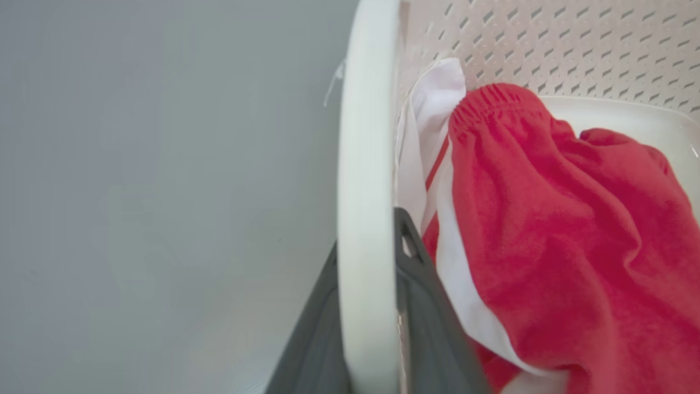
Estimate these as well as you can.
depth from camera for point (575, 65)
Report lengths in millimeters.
174
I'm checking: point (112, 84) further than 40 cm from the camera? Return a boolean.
False
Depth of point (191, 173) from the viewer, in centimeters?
21.9
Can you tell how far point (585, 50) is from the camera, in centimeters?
16.6
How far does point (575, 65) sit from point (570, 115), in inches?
1.3
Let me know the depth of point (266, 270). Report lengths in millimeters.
212
